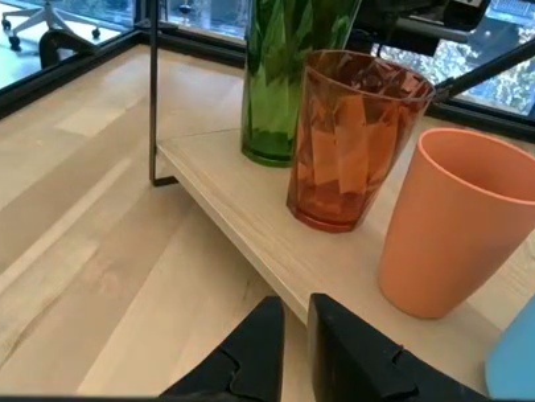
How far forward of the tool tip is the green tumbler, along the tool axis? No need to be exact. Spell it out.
Two hundred forty-two millimetres
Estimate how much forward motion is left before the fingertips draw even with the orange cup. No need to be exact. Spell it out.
One hundred five millimetres
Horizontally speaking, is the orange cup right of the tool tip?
Yes
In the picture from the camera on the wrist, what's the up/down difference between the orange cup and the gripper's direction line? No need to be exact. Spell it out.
Nine millimetres up
